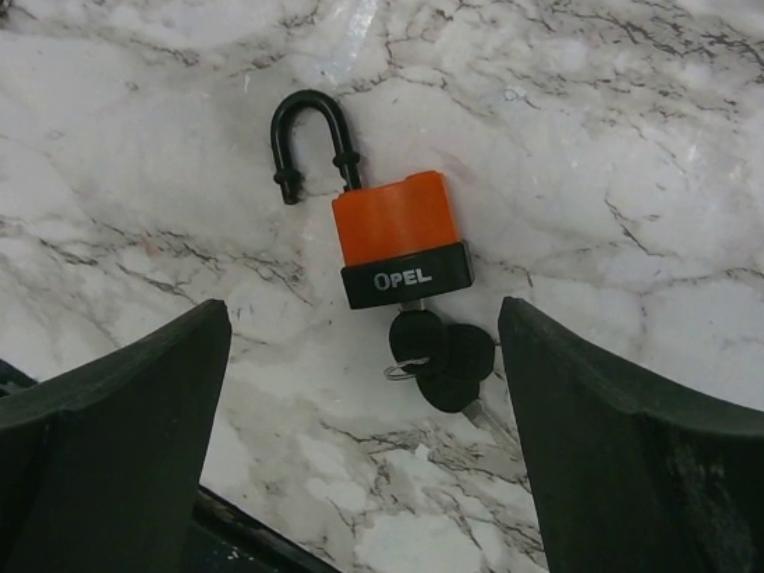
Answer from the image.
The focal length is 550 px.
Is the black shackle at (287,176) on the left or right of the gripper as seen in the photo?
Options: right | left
left
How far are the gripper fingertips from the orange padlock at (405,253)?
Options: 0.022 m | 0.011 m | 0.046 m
0.046 m
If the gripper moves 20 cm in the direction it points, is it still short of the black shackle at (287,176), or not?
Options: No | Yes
No
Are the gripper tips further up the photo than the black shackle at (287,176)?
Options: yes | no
no
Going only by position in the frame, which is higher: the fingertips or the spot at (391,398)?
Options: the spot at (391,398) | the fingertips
the fingertips
